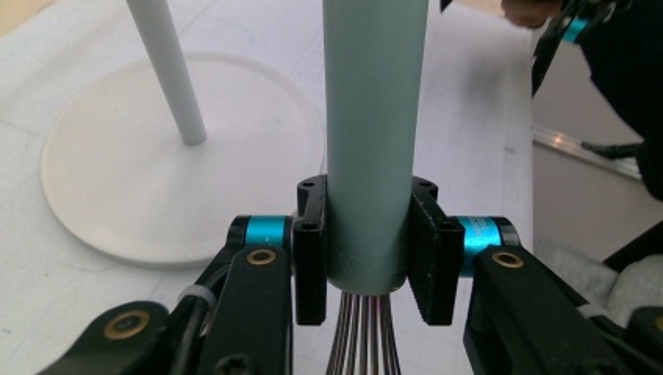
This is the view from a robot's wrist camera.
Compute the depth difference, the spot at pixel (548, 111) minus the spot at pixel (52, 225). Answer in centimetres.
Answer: 118 cm.
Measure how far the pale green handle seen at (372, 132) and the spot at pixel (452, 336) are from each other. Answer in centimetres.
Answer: 20 cm.
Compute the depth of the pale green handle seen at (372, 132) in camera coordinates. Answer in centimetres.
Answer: 7 cm.
